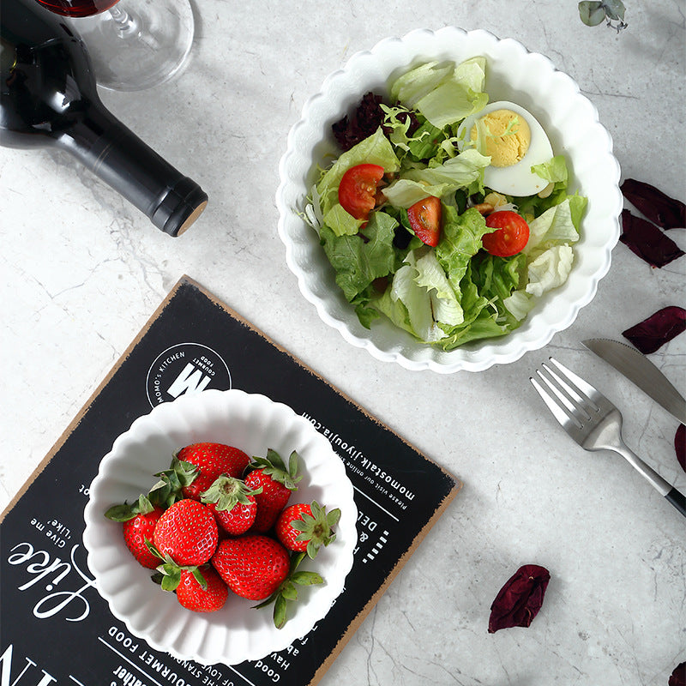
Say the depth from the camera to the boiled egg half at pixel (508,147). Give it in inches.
23 inches
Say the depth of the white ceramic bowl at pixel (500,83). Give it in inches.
23 inches
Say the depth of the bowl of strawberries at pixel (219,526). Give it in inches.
21 inches
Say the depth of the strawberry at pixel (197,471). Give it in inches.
21 inches
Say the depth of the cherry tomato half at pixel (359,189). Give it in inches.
22 inches
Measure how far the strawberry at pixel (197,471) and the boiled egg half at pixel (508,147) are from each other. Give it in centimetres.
26 centimetres
